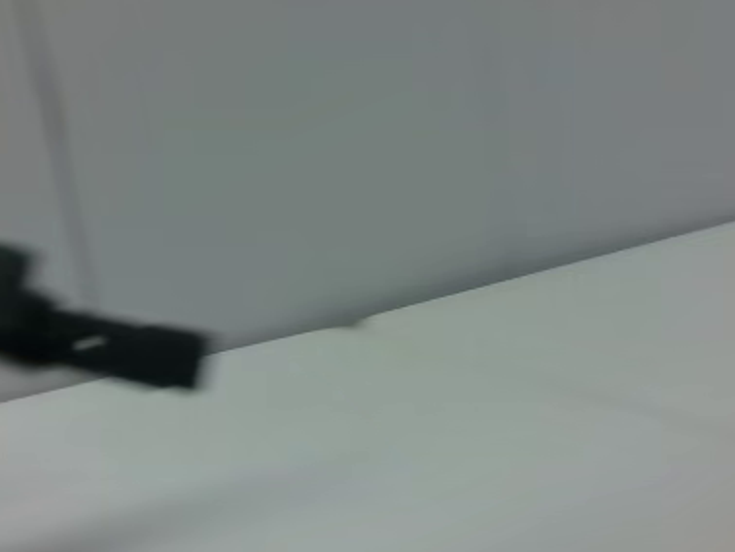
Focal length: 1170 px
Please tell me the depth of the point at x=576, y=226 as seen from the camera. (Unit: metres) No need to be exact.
The camera is 1.07 metres from the point at x=576, y=226.

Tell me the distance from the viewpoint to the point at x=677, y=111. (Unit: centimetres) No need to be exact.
111 centimetres or so.

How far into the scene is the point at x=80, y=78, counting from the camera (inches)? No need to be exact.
Roughly 32 inches from the viewpoint.

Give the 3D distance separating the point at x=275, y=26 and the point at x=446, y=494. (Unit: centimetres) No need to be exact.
Roughly 44 centimetres in a straight line.

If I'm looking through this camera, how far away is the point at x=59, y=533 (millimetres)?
That's 564 millimetres.

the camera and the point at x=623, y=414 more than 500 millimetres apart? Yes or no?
yes

